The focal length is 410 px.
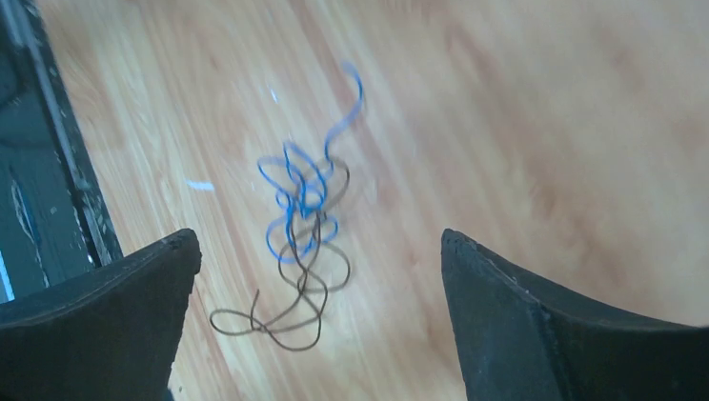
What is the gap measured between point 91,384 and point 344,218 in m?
0.250

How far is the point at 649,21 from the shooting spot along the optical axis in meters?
0.268

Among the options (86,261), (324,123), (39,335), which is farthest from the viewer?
(86,261)

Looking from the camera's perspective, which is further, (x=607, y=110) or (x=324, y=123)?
(x=324, y=123)

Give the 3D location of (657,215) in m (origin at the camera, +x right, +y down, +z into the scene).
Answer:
(0.192, 0.010, 0.269)

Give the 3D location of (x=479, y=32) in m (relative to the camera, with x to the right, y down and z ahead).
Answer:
(0.090, -0.121, 0.297)

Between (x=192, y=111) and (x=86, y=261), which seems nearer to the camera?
(x=192, y=111)

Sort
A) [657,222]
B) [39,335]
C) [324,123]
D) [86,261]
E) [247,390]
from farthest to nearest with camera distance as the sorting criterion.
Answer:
[86,261] > [247,390] > [324,123] > [657,222] > [39,335]

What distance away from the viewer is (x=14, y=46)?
0.428 metres

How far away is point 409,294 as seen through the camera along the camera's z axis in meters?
0.313

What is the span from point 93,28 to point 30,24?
10.2 centimetres

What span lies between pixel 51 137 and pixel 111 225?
0.124 metres

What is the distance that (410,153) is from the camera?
0.312m

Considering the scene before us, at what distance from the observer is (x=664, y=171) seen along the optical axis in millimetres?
267

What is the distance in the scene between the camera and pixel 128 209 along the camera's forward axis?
38.8 centimetres

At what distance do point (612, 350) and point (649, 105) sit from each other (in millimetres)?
273

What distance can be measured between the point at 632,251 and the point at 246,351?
0.988 feet

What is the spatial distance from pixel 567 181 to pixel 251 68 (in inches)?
10.36

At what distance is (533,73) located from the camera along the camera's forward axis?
0.943 feet

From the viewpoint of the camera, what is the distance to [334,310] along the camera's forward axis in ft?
1.082

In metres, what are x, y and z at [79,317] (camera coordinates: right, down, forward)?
(-0.055, 0.023, 0.078)

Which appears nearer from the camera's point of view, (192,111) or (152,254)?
(152,254)

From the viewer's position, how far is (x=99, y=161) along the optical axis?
1.305ft
